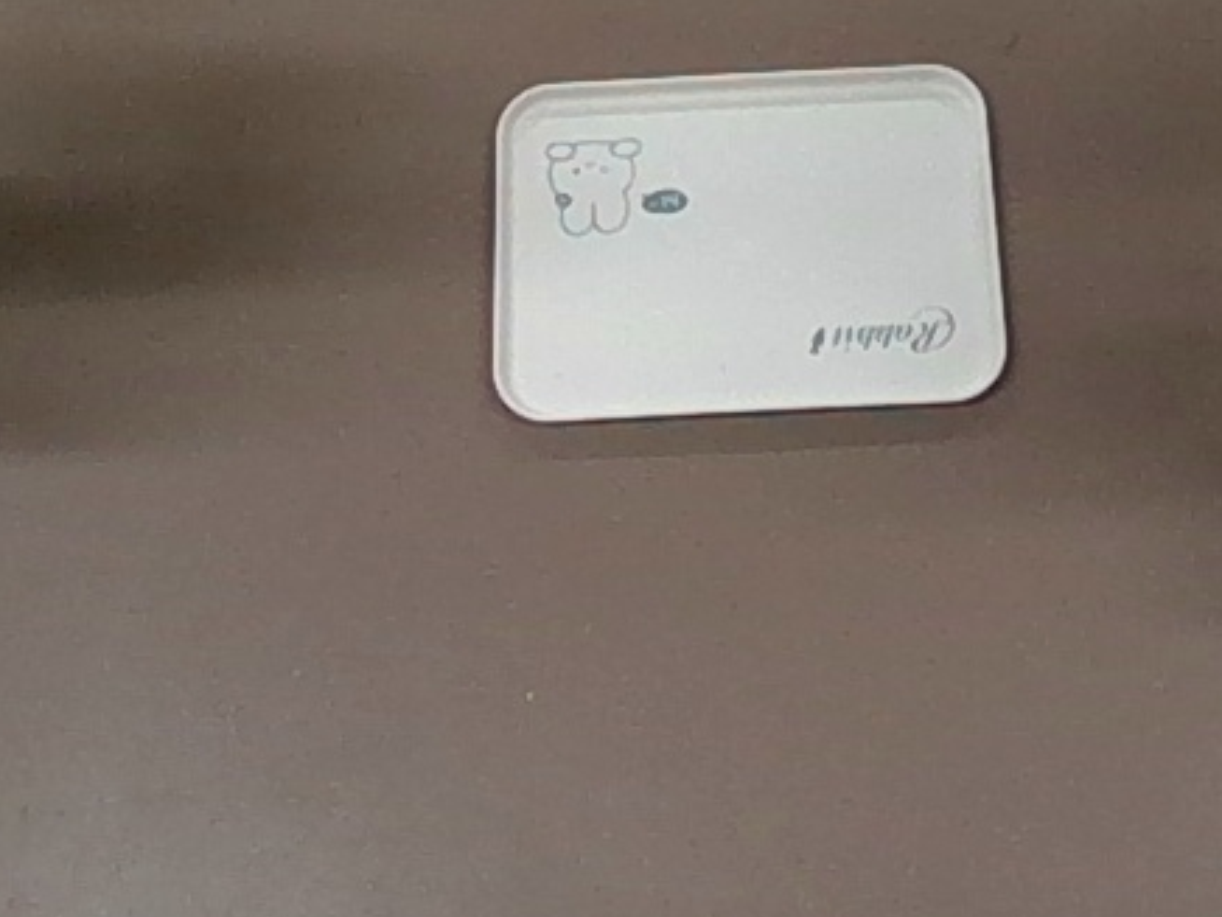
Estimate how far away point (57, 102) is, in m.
1.18
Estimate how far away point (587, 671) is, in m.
1.05
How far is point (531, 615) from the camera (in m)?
1.06
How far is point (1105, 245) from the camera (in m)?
1.13
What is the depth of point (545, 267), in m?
1.13
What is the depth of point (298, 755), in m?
1.04
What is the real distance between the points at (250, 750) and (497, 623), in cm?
15.3
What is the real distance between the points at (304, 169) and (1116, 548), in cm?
55.0
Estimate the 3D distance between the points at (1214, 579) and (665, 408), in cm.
33.3
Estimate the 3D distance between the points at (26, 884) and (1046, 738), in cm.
56.7
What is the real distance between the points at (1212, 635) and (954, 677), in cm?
14.9
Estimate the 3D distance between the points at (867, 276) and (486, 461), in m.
0.25
